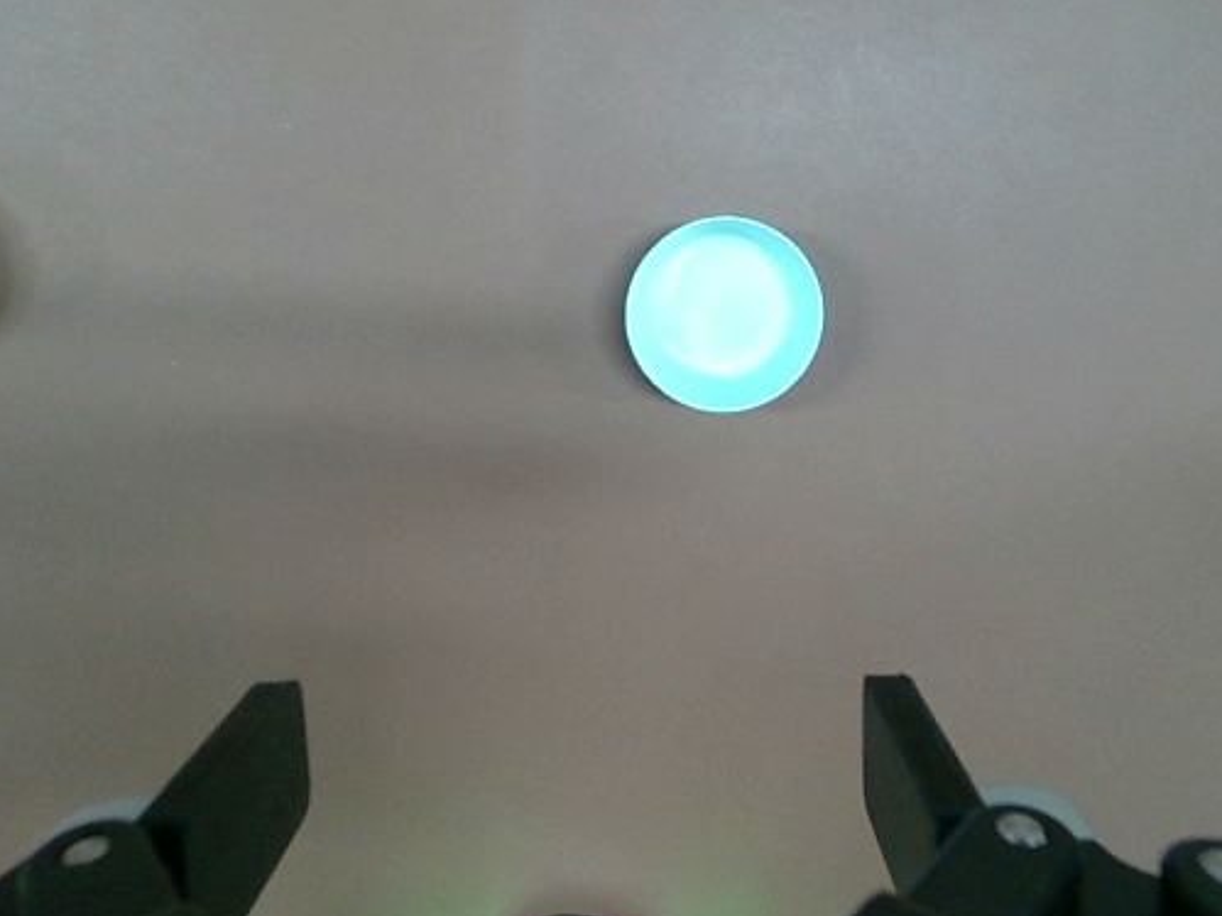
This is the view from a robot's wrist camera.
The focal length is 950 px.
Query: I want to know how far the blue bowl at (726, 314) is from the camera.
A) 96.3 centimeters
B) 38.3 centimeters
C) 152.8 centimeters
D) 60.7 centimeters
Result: D
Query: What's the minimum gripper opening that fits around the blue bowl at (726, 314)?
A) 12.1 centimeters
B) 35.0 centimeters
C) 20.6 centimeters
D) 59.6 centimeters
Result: A
